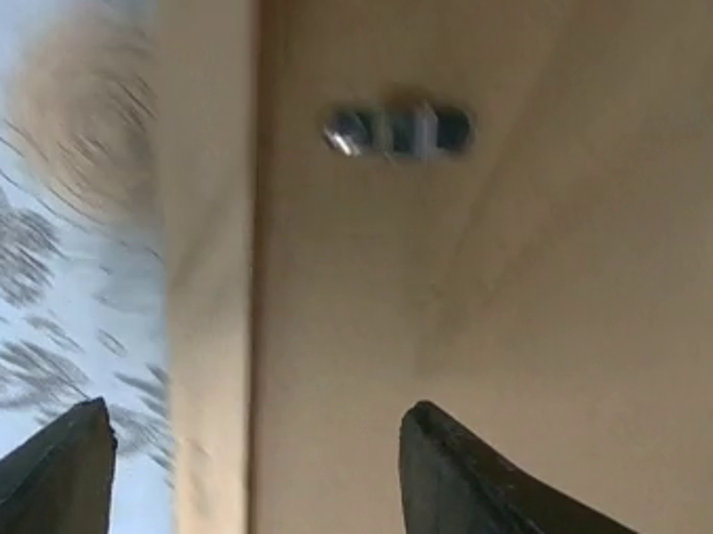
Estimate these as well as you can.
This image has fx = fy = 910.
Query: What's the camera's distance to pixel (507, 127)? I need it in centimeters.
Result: 14.3 cm
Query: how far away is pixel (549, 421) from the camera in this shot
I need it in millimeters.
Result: 170 mm
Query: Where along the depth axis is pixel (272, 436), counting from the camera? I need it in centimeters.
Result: 17.6 cm
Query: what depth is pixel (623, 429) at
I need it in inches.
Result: 6.7 in
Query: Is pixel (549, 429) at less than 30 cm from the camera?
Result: Yes
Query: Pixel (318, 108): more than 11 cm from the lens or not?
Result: Yes
